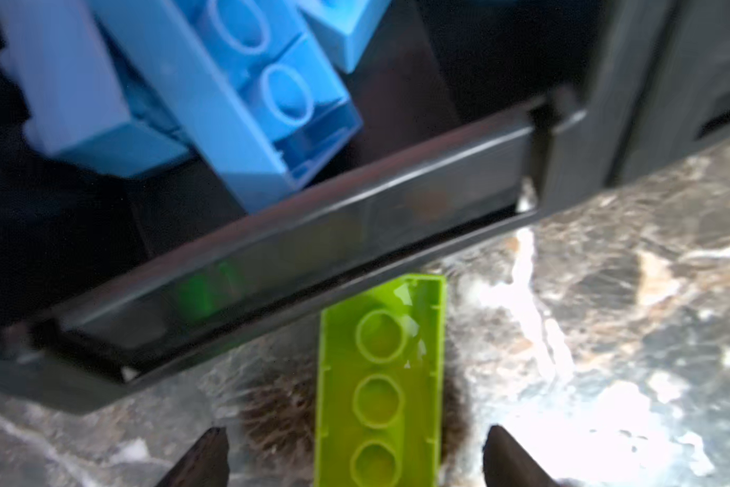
Question: To bring the blue brick at (80, 128) into the middle of the view after focusing on the blue lego at (192, 6), should I tell the operator to pan right or left?
Answer: left

Question: If the blue brick at (80, 128) were dragged vertically to the bottom of the photo, would the bottom-right quarter contain it?
Answer: no

Question: If the picture were rotated 90 degrees clockwise, would the lime-green eight-stud plastic brick at (381, 330) appear above or below the blue lego at (192, 6)?
Answer: below

